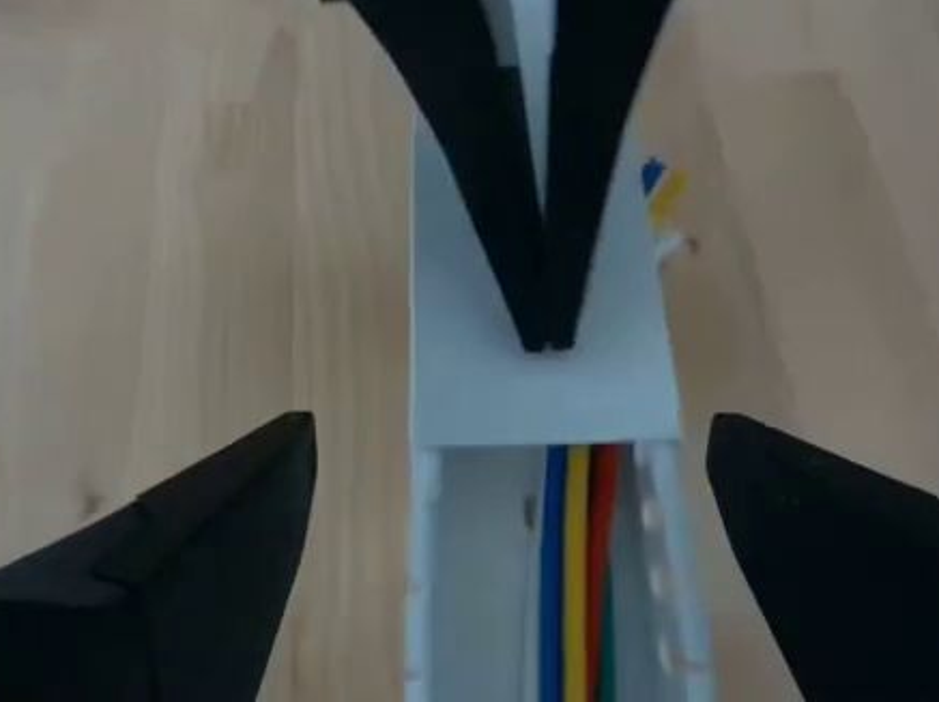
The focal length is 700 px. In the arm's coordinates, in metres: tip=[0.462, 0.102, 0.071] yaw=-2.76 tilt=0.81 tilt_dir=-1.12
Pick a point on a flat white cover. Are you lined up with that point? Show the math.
Flat white cover: pixel (546, 368)
Spot straight below the gripper: (523, 519)
Gap right in the image ≈ 0.005 m
Gap up in the image ≈ 0.020 m
Image right, in the arm's axes = (cos(yaw), sin(yaw)) = (cos(-2.76), sin(-2.76)) = (-0.928, -0.372)
Image up, in the arm's axes = (-sin(yaw), cos(yaw)) = (0.372, -0.928)
Move = gap right × image right + gap up × image up = 0.005 × (-0.928, -0.372) + 0.020 × (0.372, -0.928) = (0.003, -0.020) m
New position = tip + move = (0.462, 0.102) + (0.003, -0.020) = (0.465, 0.082) m
Distance to move = √(0.003² + (-0.020)²) = 0.02022 m
Lined up (within 0.02 m)? 0.02022 ≥ 0.02, so no
